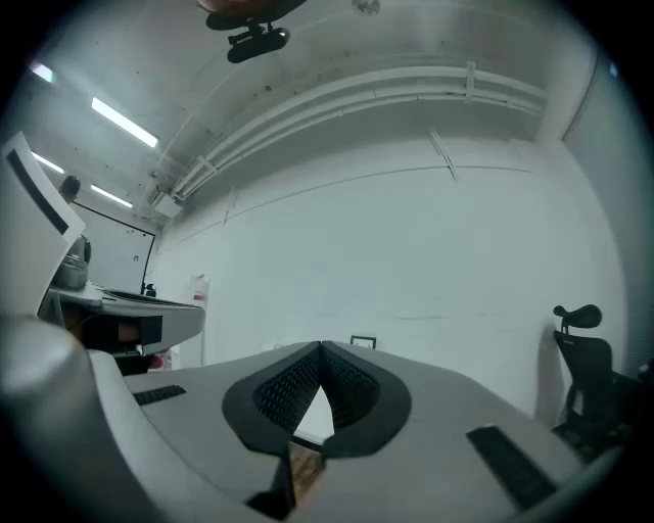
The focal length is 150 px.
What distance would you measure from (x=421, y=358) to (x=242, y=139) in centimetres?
244.3

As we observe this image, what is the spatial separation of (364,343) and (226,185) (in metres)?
2.818

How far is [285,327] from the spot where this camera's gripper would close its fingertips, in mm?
1043

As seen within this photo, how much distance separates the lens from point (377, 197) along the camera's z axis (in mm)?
1036

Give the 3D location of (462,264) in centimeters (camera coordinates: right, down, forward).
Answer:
(78.4, -0.3, 71.8)

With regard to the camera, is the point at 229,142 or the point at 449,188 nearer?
the point at 449,188

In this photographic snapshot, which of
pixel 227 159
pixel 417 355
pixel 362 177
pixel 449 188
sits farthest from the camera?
pixel 227 159

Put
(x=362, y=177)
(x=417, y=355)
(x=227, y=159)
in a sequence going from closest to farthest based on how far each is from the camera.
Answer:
(x=417, y=355) < (x=362, y=177) < (x=227, y=159)

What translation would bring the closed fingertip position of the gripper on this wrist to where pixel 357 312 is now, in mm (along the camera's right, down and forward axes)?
(192, 230, 780)

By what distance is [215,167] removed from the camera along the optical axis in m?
1.520

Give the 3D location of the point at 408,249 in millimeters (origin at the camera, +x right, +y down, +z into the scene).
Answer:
(497, -89, 867)

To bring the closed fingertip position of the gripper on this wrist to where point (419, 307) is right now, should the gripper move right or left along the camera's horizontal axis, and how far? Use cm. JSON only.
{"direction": "right", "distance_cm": 52.2}

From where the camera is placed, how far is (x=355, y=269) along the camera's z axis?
96.5 centimetres

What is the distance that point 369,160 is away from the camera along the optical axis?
115.9cm

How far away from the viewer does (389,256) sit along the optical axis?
2.953ft

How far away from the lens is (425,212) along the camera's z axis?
0.877 metres

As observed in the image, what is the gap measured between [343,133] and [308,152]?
453 millimetres

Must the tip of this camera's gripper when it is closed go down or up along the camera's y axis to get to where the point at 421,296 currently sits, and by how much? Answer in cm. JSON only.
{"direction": "down", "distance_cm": 12.7}

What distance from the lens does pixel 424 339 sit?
0.700 meters

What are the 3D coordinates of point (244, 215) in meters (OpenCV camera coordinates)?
(-0.921, -0.563, 1.594)

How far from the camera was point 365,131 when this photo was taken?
1.293 metres

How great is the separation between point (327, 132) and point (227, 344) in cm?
250.9

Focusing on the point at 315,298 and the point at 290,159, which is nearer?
the point at 315,298

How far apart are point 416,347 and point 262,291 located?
1147 mm

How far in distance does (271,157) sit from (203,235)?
1.463 meters

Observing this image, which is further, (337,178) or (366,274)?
(337,178)

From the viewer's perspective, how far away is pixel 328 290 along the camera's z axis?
0.993m
